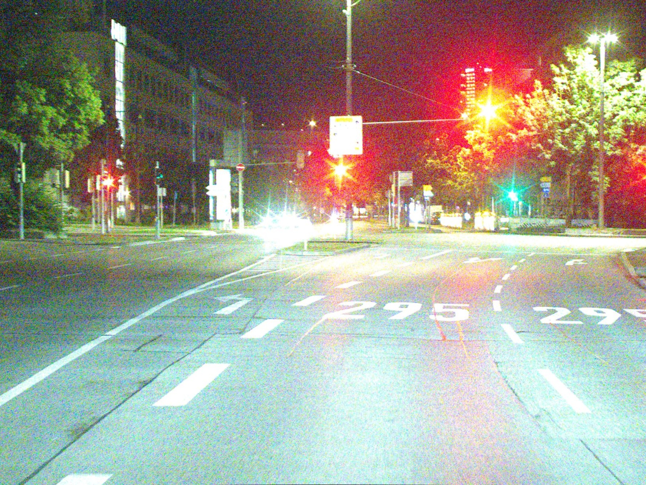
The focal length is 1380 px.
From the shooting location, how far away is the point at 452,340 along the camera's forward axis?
1729 centimetres

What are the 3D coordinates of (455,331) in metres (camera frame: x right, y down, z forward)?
(1.78, 1.18, 18.60)

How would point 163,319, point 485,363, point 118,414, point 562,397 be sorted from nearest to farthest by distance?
point 118,414
point 562,397
point 485,363
point 163,319

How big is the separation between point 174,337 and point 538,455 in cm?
846

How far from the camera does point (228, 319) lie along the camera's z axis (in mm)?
19493

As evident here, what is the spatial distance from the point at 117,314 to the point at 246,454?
1130cm

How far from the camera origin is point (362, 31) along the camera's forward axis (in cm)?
6357

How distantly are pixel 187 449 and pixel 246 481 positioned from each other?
113 cm

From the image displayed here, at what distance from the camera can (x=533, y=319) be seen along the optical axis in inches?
828

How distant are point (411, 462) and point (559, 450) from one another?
122 centimetres

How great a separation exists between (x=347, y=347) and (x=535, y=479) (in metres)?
7.72

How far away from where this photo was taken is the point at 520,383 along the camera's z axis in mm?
12943

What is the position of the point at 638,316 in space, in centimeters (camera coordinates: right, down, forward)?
(501, 116, 2198)

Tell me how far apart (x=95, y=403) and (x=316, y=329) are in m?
7.61

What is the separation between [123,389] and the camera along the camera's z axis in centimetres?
1204

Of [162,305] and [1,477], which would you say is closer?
[1,477]

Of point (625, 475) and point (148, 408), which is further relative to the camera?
point (148, 408)

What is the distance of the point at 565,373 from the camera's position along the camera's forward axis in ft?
44.8

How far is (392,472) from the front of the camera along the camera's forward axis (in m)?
8.36

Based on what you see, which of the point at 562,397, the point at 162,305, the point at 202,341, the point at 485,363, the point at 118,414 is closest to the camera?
the point at 118,414

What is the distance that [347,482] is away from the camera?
26.3 feet

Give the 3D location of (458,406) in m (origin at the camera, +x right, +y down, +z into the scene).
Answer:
(1.11, 1.33, 11.29)

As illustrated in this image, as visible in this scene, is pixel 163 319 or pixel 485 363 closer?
pixel 485 363
